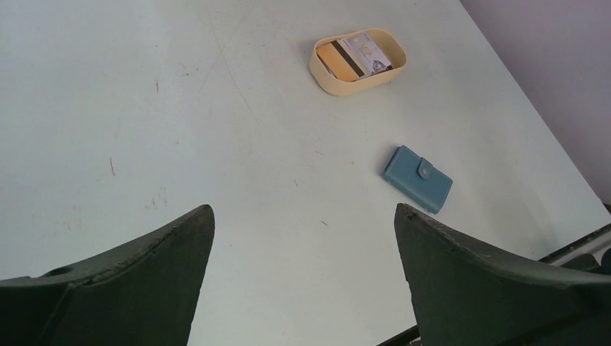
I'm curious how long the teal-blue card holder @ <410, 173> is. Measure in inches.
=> 4.2 in.
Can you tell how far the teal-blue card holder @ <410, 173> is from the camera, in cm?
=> 49.4 cm.
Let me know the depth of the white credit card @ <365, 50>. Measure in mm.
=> 562 mm.
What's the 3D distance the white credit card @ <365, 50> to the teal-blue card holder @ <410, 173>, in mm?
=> 240 mm.
